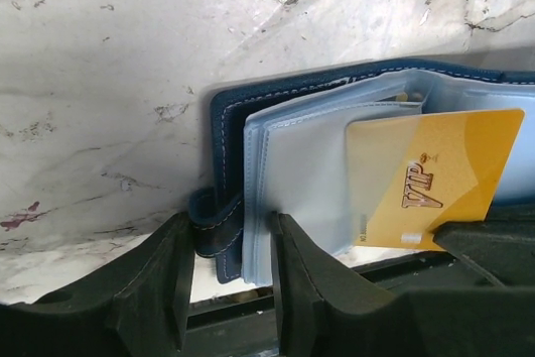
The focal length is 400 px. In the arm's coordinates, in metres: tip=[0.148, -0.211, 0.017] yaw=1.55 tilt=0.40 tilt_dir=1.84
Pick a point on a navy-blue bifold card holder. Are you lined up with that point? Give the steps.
Navy-blue bifold card holder: at (217, 207)
Where the gripper would land: (232, 221)
Error right in the picture ≈ -0.005 m
Error up in the picture ≈ 0.011 m
Picture right, in the arm's axes = (cos(yaw), sin(yaw)) = (cos(1.55), sin(1.55)) = (0.021, 1.000)
Picture up, in the arm's axes = (-sin(yaw), cos(yaw)) = (-1.000, 0.021)
Move = error right × picture right + error up × picture up = -0.005 × (0.021, 1.000) + 0.011 × (-1.000, 0.021) = (-0.011, -0.005) m
Target = tip + move = (0.148, -0.211) + (-0.011, -0.005) = (0.137, -0.216) m
Length of the move = √((-0.011)² + (-0.005)²) = 0.012 m
Lined up (within 0.02 m)? 0.012 < 0.02, so yes
